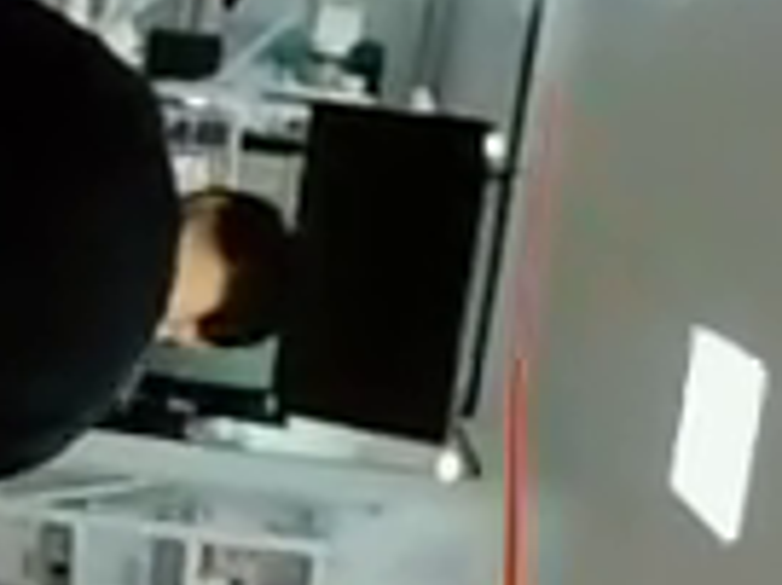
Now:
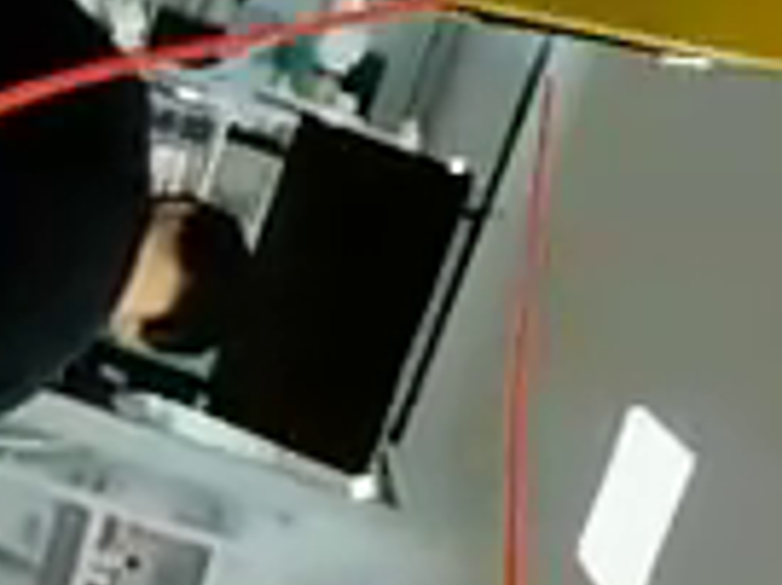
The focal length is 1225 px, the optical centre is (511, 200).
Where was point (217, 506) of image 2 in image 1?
[306, 511]
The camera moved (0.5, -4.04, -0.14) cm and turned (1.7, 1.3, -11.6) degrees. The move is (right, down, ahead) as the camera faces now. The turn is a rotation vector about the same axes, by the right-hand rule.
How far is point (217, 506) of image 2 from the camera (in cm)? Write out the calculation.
In image 1: (306, 511)
Lens distortion: too large to triangulate
Depth by eye ≈ 477.4 cm
